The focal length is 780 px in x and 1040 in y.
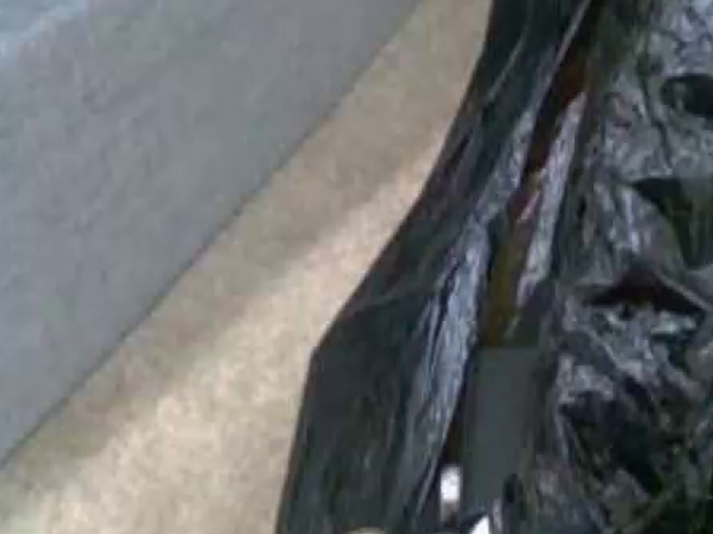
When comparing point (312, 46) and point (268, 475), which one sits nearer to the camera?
point (268, 475)

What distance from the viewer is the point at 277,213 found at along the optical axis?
56.1 centimetres

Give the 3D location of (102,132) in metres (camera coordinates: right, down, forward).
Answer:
(-0.125, -0.050, 0.426)

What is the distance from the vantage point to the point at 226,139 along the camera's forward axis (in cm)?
51.4

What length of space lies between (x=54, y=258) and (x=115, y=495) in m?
0.102

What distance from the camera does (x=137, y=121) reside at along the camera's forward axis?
44.3 centimetres

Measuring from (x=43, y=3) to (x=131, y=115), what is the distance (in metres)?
0.068

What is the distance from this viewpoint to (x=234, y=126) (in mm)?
515

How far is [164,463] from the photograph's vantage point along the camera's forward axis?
0.464 meters

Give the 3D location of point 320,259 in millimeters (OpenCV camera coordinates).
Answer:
(-21, -3, 537)

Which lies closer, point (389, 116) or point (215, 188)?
point (215, 188)

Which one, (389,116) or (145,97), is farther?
(389,116)

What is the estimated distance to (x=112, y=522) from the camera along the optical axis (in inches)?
17.58

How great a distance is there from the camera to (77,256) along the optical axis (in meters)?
0.447

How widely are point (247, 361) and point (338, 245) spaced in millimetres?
89

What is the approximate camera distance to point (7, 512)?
45.2 centimetres

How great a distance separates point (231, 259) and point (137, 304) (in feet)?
0.213
